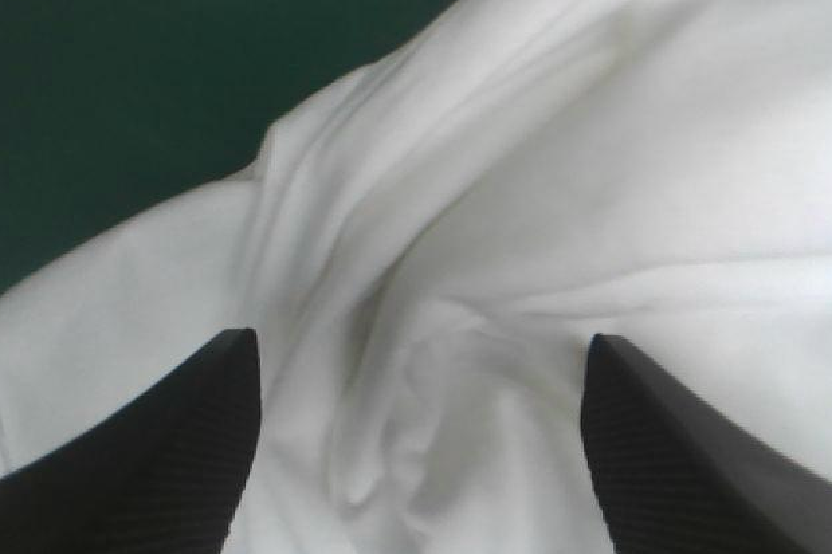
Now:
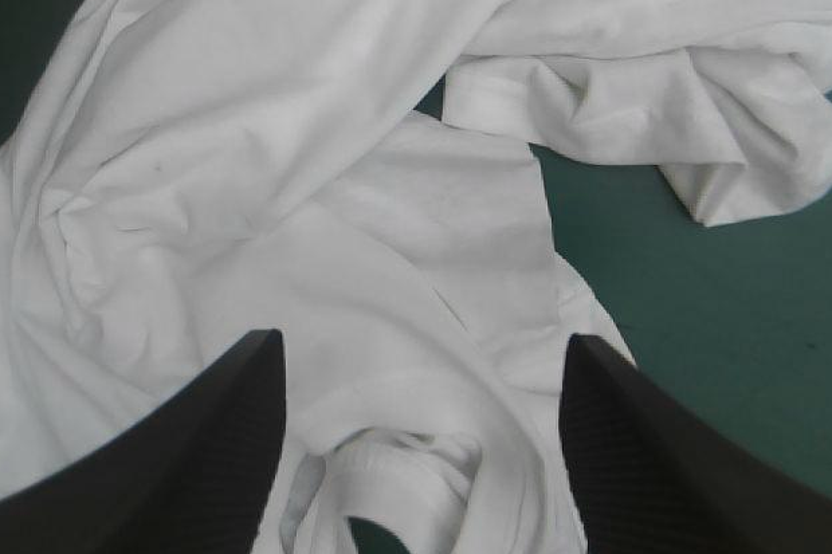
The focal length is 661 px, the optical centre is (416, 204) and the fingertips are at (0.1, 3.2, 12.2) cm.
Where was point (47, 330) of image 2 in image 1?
[294, 468]
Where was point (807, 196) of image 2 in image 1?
out of view
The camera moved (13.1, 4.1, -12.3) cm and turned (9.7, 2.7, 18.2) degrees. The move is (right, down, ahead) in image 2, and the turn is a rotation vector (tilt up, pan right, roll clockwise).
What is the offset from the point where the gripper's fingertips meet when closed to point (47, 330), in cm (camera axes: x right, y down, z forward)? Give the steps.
Same point in image 1: (294, 468)
Lens distortion: small
With the camera's turn undone = (294, 468) rotated by (-9.7, -2.7, -18.2) degrees = (366, 643)
Disparity in x = 366 - 47 = 319 px
Pixels from centre = 366 - 416 = -50 px
Depth = (focal length * move right - pixels from centre * move ahead) / disparity = (661 * 13.1 - (-50) * (-12.3)) / 319 = (8659.1 - 615) / 319 = 8044.1 / 319 = 25.2 cm
Right of the camera ≈ -13.9 cm
Down from the camera ≈ 4.7 cm
From the fingertips = (right, down, depth) - fingertips = (-13.9, 4.7, 25.2) - (0.1, 3.2, 12.2) = (-14.0, 1.5, 13.0) cm
Would closing now pinch that exact spot? no
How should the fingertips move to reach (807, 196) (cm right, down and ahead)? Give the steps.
Same point in image 1: out of view, so can't triangulate
Estimated depth ≈ 23.1 cm
Right of the camera ≈ 13.5 cm
Down from the camera ≈ -0.3 cm
From the fingertips = (right, down, depth) - fingertips = (13.5, -0.3, 23.1) - (0.1, 3.2, 12.2) = (13.4, -3.5, 10.9) cm
Would closing now pinch that exact spot? no
